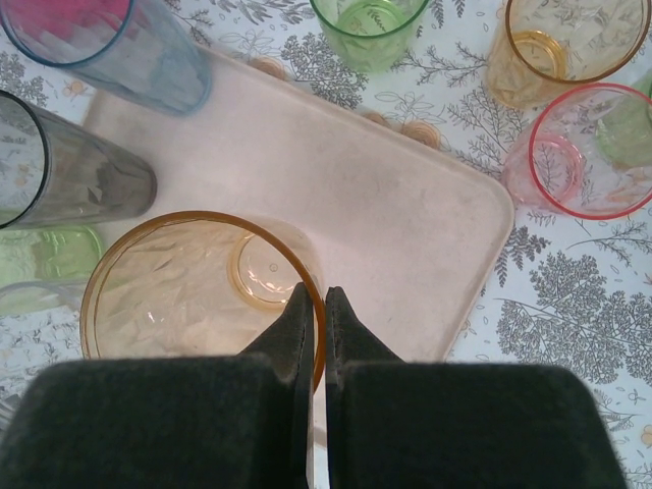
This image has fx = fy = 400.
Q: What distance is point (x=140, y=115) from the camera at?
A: 14.4 inches.
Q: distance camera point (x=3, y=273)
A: That's 15.3 inches.
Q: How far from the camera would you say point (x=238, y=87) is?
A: Roughly 14.0 inches.
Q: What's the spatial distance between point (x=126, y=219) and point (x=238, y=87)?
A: Approximately 6.2 inches.
